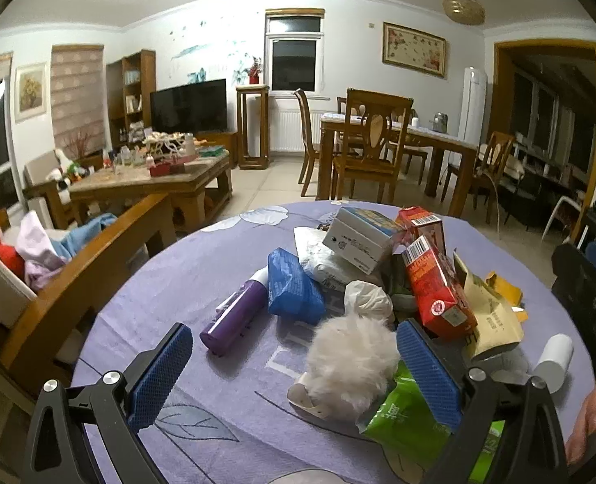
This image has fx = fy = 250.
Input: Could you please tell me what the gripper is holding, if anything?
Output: The gripper doesn't appear to be holding anything between its open jaws.
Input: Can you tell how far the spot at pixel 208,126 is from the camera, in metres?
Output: 3.006 metres
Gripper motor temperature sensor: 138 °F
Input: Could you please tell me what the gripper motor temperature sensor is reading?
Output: The gripper motor temperature sensor is reading 138 °F.
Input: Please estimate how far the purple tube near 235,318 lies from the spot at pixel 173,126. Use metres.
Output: 3.696 metres
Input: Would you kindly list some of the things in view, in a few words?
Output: Round table, cartons, wrappers, fluffy item, chairs, television.
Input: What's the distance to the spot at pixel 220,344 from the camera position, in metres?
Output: 0.180 metres
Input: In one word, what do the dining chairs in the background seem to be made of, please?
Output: Wood
